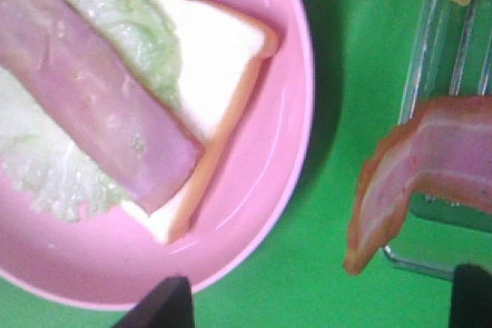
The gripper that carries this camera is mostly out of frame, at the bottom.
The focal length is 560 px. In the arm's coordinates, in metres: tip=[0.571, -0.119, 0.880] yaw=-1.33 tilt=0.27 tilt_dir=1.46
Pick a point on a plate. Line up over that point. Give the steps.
Plate: at (98, 264)
Where the gripper would land: (351, 227)
Error right in the image ~ -0.138 m
Error up in the image ~ -0.062 m
Image right, in the arm's axes = (cos(yaw), sin(yaw)) = (cos(-1.33), sin(-1.33)) = (0.238, -0.971)
Image up, in the arm's axes = (-sin(yaw), cos(yaw)) = (0.971, 0.238)
Move = error right * image right + error up * image up = -0.138 * (0.238, -0.971) + (-0.062) * (0.971, 0.238) = (-0.093, 0.119) m
Goal = tip + move = (0.571, -0.119) + (-0.093, 0.119) = (0.478, 0.000) m
Length of the move = sqrt((-0.093)**2 + 0.119**2) = 0.151 m
Lined up before the move (within 0.02 m)? 0.151 >= 0.02, so no
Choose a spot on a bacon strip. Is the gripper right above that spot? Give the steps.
Bacon strip: at (74, 72)
Where the gripper would land: (351, 227)
Error right in the image ~ -0.136 m
Error up in the image ~ 0.034 m
Image right, in the arm's axes = (cos(yaw), sin(yaw)) = (cos(-1.33), sin(-1.33)) = (0.238, -0.971)
Image up, in the arm's axes = (-sin(yaw), cos(yaw)) = (0.971, 0.238)
Move = error right * image right + error up * image up = -0.136 * (0.238, -0.971) + 0.034 * (0.971, 0.238) = (0.001, 0.140) m
Goal = tip + move = (0.571, -0.119) + (0.001, 0.140) = (0.572, 0.021) m
Length of the move = sqrt(0.001**2 + 0.140**2) = 0.140 m
Lined up (within 0.02 m)? 0.140 >= 0.02, so no
